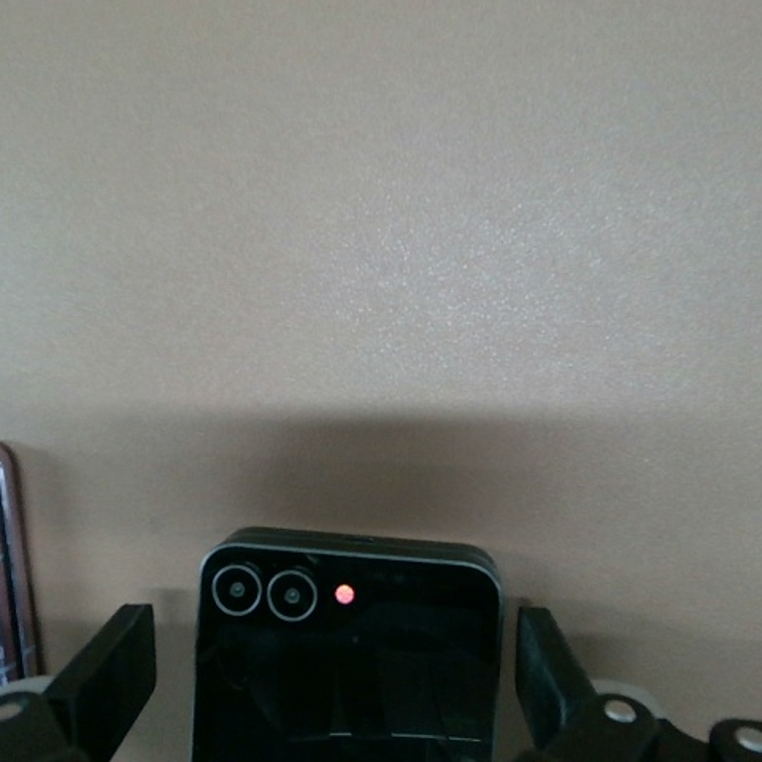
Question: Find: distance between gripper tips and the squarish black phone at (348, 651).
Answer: Around 23 millimeters, I'd say.

